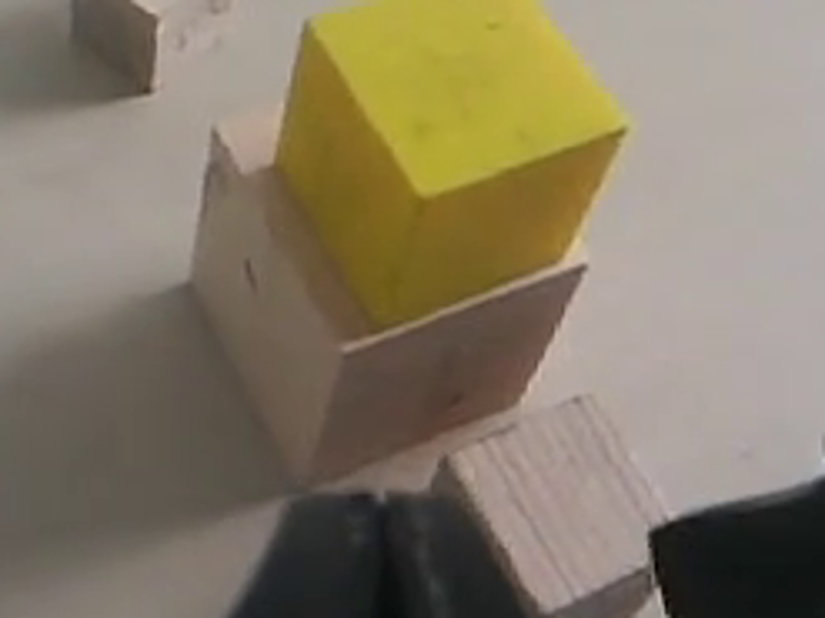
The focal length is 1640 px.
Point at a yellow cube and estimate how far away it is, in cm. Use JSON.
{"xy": [445, 135], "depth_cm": 39.1}
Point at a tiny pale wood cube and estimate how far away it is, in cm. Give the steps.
Pixel: (559, 489)
Opposite edges: (506, 429), (630, 616)
Size in the image = √((630 - 506)² + (616 - 429)²) = 224 px
Actual size ≈ 6.0 cm
Distance from the camera = focal length · actual size / size in the image = 1640 · 6.0 / 224 = 43.9 cm
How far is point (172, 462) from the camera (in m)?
0.477
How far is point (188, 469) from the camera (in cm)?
47.6
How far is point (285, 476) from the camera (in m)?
0.480
